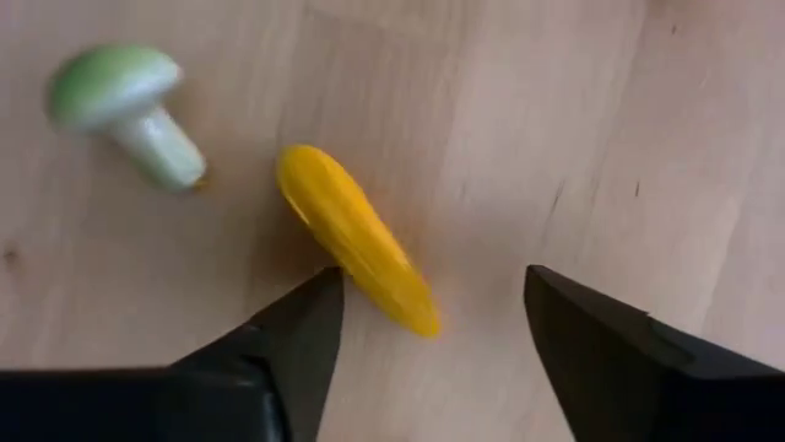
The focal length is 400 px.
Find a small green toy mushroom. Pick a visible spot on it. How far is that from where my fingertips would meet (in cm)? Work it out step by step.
Where the fingertips would meet: at (428, 289), depth ≈ 10.9 cm
Small green toy mushroom: at (111, 85), depth ≈ 8.4 cm
Ahead = object depth - fingertip depth = 8.4 - 10.9 = -2.5 cm
Right of the fingertips ≈ -7.0 cm
Down from the fingertips ≈ -4.8 cm
Straight-line distance = √(ahead² + right² + down²) = √((-2.5)² + (-7.0)² + (-4.8)²) = 8.8 cm
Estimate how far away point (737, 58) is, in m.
0.117
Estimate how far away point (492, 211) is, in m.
0.117
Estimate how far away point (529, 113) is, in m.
0.115
